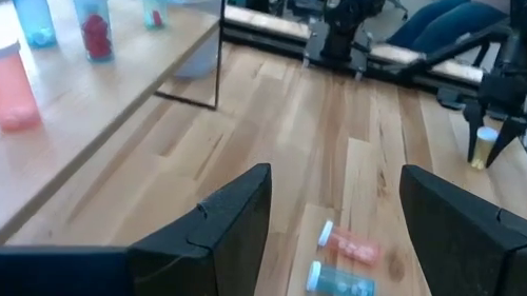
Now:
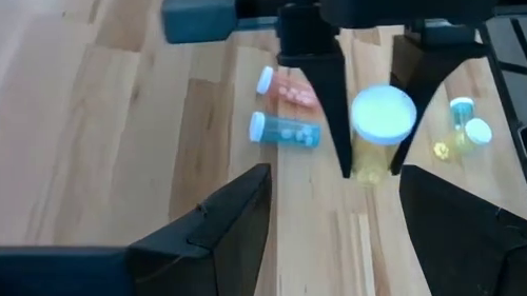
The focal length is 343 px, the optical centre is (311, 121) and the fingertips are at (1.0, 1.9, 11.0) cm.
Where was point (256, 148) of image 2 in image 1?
out of view
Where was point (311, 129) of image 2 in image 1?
[366, 284]
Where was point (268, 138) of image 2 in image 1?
[324, 288]
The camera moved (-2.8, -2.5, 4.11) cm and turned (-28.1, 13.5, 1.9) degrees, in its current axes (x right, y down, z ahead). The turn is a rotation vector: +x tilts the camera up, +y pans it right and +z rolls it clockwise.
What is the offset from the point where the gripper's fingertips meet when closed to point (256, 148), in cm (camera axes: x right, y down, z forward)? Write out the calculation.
In image 1: out of view, so can't triangulate
Estimated depth ≈ 31.1 cm
Right of the camera = (x - centre x) × depth / focal length = (256 - 311) × 31.1 / 343 = -5.0 cm
Down from the camera = (y - centre y) × depth / focal length = (148 - 121) × 31.1 / 343 = 2.4 cm
From the fingertips = (right, down, depth) - fingertips = (-5.0, 2.4, 31.1) - (1.0, 1.9, 11.0) = (-6.0, 0.5, 20.1) cm
Between the fingers? no
